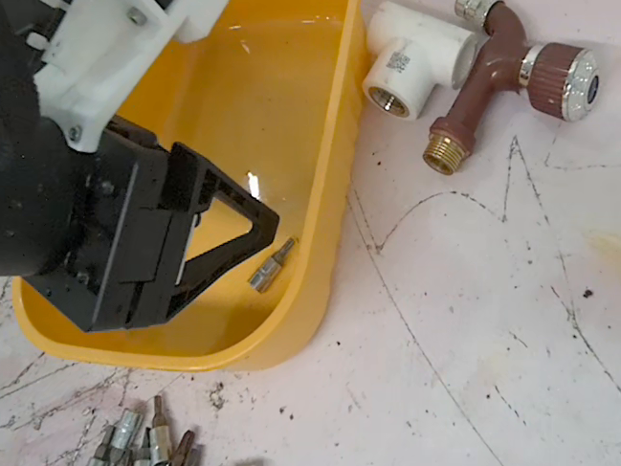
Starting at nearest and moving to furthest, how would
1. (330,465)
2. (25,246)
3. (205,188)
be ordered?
(25,246), (205,188), (330,465)

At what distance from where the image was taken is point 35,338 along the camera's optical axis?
0.343 m

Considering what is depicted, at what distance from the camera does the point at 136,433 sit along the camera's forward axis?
0.379m

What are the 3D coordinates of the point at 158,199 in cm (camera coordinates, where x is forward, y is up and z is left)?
(25.1, 1.3, 5.4)

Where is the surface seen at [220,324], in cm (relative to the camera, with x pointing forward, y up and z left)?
(38.1, -4.5, 4.7)

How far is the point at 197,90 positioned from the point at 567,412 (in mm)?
302

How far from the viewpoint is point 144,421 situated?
0.380 m

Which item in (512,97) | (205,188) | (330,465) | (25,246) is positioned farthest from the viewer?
(512,97)

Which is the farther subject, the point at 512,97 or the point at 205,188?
the point at 512,97

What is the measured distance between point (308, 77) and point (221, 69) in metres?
0.068

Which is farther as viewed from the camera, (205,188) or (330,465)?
(330,465)

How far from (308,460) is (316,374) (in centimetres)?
3.9

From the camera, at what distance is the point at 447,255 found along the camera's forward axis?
1.140 ft

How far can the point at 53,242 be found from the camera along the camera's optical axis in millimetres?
251

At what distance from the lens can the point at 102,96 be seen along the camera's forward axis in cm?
25.2

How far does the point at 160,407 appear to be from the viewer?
375 millimetres

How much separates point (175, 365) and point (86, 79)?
4.87 inches

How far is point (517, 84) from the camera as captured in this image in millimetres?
346

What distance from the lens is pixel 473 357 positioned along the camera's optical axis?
324 millimetres

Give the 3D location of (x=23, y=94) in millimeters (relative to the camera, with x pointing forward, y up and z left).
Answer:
(198, 39, 81)

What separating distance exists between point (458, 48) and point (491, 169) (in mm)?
68

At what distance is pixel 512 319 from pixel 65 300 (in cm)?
20.3
